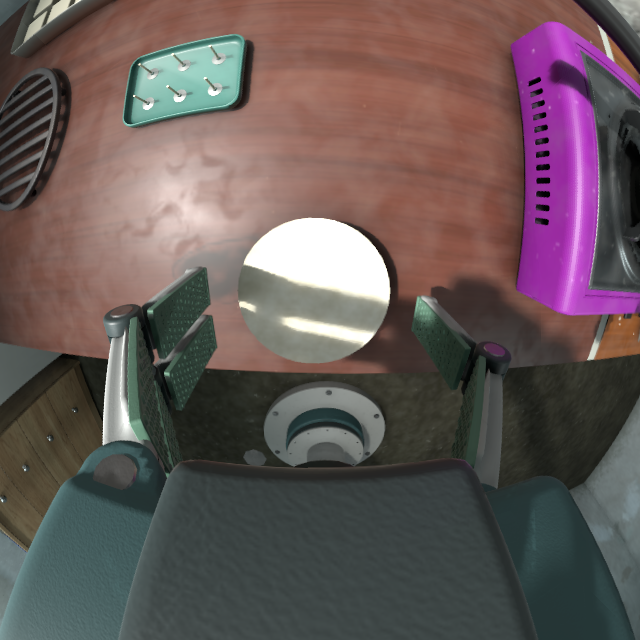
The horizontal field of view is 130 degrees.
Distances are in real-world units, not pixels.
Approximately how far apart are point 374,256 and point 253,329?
109mm

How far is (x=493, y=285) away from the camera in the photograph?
23.3 cm

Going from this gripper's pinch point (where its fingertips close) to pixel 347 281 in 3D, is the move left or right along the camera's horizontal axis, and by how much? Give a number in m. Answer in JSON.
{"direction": "right", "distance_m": 0.025}

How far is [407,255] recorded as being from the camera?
0.732 feet

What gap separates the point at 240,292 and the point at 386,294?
0.366 feet

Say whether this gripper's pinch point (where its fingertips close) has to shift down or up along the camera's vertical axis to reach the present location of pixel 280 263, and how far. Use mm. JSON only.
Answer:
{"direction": "up", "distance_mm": 40}

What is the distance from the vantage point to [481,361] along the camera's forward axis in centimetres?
11.1

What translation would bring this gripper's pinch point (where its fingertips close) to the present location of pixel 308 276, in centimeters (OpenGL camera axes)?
(-0.4, 3.1, -3.2)

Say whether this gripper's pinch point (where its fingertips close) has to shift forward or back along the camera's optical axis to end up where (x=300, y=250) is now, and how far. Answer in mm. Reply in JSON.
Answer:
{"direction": "forward", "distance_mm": 23}

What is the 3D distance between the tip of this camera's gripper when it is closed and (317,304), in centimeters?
4.2

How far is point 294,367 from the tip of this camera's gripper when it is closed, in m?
0.098

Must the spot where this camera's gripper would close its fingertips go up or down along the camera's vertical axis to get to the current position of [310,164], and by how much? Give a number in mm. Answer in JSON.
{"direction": "up", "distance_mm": 118}

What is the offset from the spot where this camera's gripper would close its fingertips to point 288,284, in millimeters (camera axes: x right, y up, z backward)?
(-19, 25, -34)

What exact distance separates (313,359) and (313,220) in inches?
4.36

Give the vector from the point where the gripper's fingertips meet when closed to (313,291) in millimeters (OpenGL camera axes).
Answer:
(-1, 20, -37)

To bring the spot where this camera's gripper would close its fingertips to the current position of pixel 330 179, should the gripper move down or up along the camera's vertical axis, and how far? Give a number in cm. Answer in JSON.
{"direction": "up", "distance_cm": 10.7}

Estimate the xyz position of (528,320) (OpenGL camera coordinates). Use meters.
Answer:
(0.227, -0.001, -0.248)

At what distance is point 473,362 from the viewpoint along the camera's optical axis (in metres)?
0.121

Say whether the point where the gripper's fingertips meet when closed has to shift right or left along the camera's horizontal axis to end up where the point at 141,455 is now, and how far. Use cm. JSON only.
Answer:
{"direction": "left", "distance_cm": 3.2}

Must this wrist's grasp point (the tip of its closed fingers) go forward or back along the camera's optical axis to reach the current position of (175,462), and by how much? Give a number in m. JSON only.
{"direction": "back", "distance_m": 0.093}
